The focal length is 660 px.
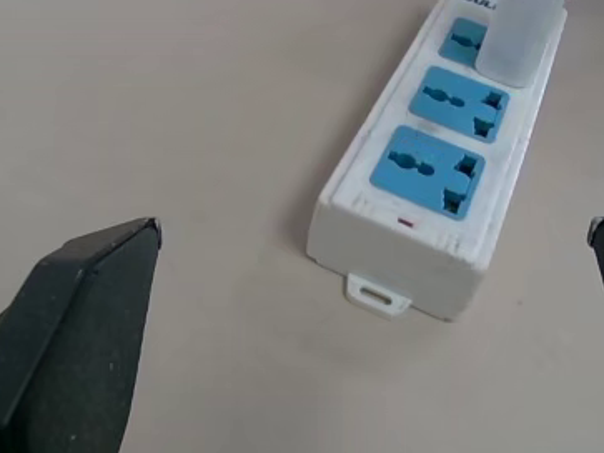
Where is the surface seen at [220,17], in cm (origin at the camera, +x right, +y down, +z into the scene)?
(-3.9, -9.9, 30.7)

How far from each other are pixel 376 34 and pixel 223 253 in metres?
0.151

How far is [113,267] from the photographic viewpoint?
0.270 ft

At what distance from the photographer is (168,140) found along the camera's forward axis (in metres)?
0.253

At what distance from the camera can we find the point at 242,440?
0.611 ft

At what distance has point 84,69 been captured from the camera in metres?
0.273

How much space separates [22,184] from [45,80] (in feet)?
0.185

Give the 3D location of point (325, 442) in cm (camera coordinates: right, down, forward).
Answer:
(0.7, 6.1, 18.9)

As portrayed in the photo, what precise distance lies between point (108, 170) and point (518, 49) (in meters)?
0.157

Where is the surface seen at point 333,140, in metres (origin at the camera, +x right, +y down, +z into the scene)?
(0.013, -0.035, 0.265)

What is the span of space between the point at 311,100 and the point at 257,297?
0.101 meters

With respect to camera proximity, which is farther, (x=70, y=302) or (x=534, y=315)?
(x=534, y=315)

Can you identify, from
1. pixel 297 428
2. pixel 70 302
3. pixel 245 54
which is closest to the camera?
pixel 70 302

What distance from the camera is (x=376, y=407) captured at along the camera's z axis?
198 mm

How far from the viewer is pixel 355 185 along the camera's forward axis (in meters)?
0.206

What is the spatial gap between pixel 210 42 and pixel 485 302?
0.546 feet

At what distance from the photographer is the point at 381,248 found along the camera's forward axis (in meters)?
0.205

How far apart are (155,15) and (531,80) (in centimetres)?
17.1

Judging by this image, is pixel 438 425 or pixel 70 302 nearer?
pixel 70 302

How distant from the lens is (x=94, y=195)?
0.232 metres

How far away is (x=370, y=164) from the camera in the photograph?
213 millimetres

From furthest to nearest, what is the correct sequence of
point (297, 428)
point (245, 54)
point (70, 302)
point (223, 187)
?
point (245, 54) → point (223, 187) → point (297, 428) → point (70, 302)

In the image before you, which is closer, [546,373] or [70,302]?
[70,302]
